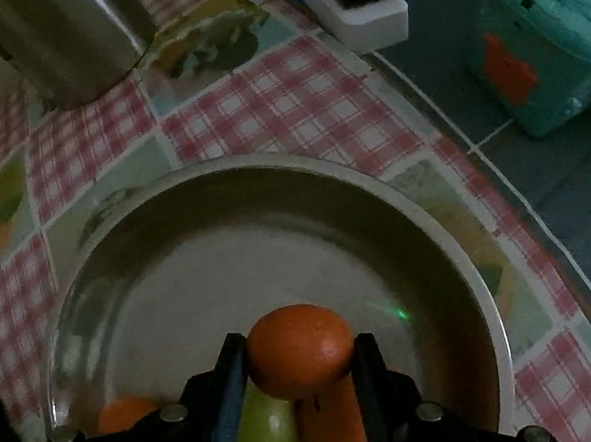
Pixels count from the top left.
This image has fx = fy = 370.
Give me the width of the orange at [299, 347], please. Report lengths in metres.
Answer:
0.034 m
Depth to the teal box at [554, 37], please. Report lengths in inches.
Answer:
4.5 in
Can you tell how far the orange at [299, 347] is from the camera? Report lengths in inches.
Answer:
4.2 in
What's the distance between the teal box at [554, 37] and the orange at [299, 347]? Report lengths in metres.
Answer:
0.171 m
